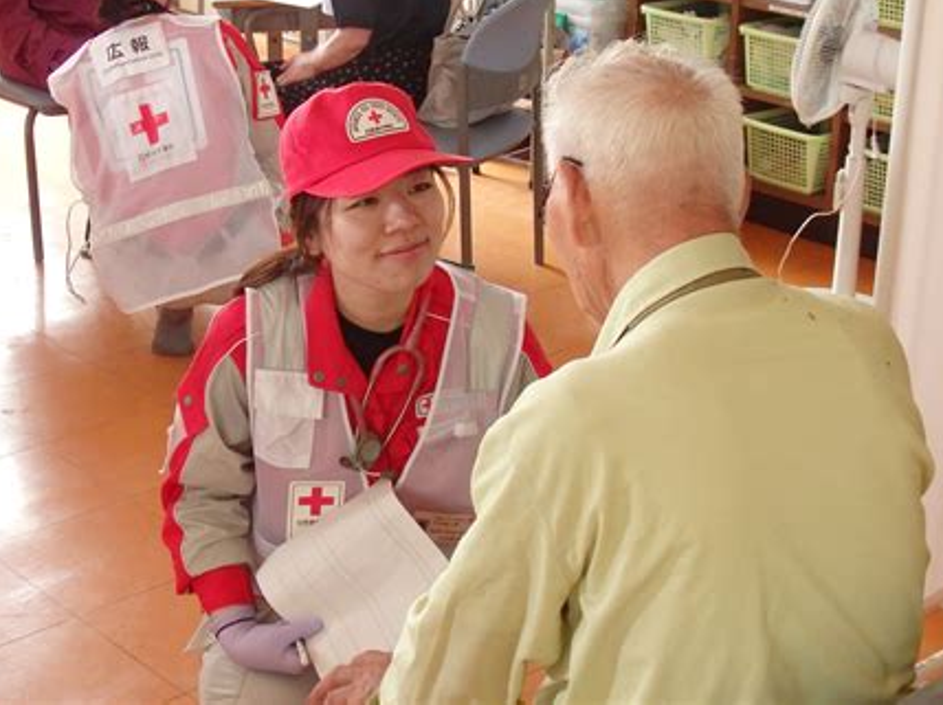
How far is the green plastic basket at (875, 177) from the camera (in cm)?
480.1
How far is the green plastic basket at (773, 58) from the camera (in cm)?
502.3
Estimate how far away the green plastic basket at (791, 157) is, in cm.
502.3
